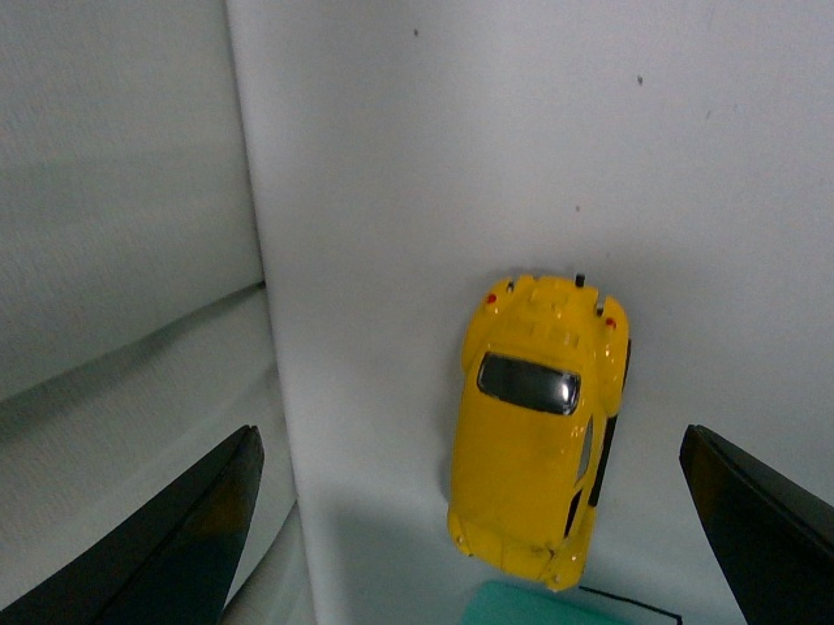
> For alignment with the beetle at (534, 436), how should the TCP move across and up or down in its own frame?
Right 2.1 centimetres and down 2.2 centimetres.
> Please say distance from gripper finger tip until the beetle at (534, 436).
Approximately 3.8 centimetres.
